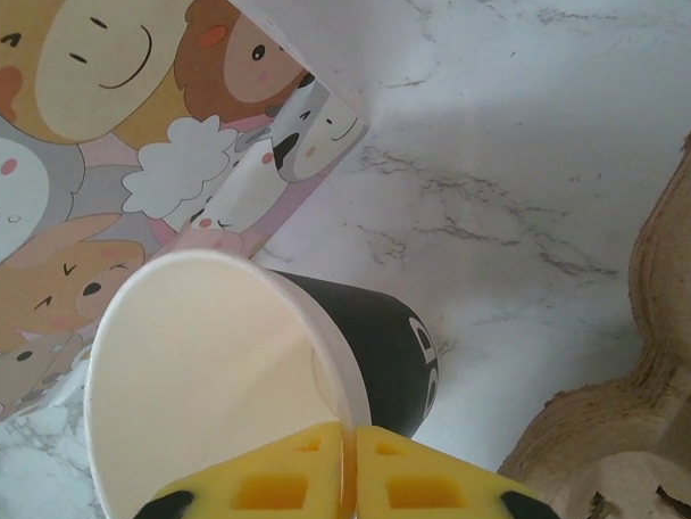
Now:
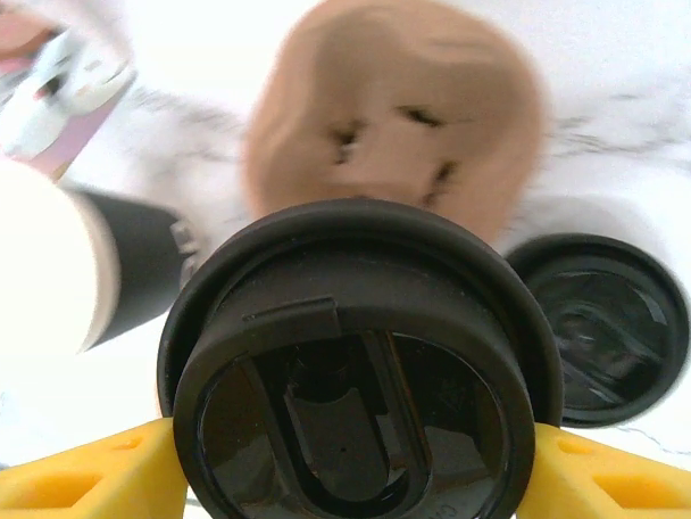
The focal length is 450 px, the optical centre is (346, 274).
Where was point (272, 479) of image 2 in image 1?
out of view
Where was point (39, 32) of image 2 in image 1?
[295, 78]
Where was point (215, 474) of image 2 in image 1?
moved
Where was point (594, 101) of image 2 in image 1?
out of view
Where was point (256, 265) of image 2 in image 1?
moved
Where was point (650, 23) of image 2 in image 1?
out of view
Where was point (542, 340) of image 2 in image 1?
moved
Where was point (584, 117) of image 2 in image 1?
out of view
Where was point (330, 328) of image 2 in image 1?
moved
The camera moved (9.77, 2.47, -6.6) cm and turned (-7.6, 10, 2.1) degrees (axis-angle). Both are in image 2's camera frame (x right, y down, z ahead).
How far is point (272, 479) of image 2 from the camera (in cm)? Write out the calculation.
Match in image 1: out of view, so can't triangulate
Depth ≈ 8.8 cm
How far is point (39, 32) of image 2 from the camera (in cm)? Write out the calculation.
Match in image 1: (295, 78)
Lens distortion: small
Corrected for the turn = (295, 78) rotated by (7.6, -10, -2.1) degrees = (197, -4)
Disparity in x = 197 - 39 = 158 px
Pixels from centre = 197 - 346 = -149 px
Depth = (focal length * move right - pixels from centre * move ahead) / disparity = (450 * 9.77 - (-149) * (-6.6)) / 158 = (4396.5 - 983.4) / 158 = 3413.1 / 158 = 21.6 cm
